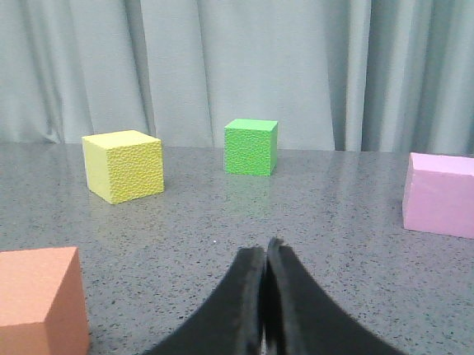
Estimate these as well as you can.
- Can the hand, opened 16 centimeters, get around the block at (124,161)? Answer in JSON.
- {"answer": true}
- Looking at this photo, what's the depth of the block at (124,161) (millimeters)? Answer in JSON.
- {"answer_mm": 411}
